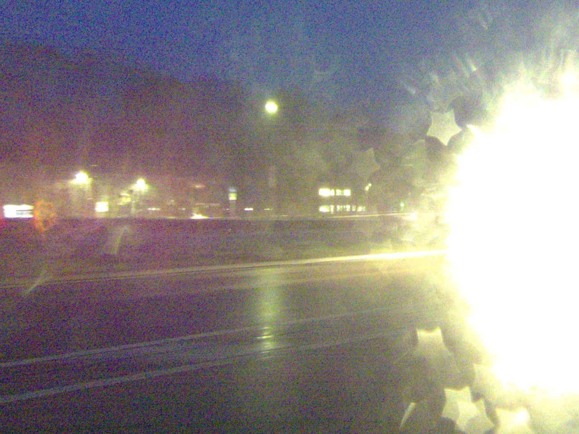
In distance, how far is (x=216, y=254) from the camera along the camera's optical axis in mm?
11840

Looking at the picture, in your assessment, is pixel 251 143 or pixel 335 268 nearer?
pixel 335 268

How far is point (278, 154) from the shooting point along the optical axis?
55.1 m

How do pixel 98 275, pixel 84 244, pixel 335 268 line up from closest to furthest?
pixel 98 275 → pixel 335 268 → pixel 84 244

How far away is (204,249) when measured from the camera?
1189cm

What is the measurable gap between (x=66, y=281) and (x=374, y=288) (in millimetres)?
5980

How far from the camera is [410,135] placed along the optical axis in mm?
77998

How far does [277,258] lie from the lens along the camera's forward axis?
12.0 metres

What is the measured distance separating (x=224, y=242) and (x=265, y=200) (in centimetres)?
3693

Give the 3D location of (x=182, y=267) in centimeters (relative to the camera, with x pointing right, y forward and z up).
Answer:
(-251, 1073, -114)

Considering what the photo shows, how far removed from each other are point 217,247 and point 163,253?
59.5 inches

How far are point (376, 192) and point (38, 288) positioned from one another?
195ft

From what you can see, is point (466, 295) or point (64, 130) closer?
point (466, 295)

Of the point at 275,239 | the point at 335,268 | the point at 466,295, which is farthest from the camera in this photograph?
the point at 275,239

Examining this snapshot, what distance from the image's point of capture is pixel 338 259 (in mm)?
12597

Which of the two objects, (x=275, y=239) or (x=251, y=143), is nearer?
(x=275, y=239)

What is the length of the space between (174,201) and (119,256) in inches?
1358

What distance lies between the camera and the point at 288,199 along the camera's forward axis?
2048 inches

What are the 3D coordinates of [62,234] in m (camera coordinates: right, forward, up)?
(-6.31, 12.92, -0.46)

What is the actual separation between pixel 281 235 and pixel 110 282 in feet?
19.7

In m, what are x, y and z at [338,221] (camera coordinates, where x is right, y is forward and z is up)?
(2.04, 18.13, -0.18)

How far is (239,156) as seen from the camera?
58.7 meters

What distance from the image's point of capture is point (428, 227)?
1995cm
